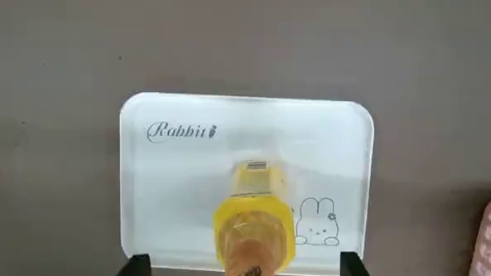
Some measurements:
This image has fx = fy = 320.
fingers to the yellow Rock Sugar Pear bottle forward along the approach axis: 0.056 metres
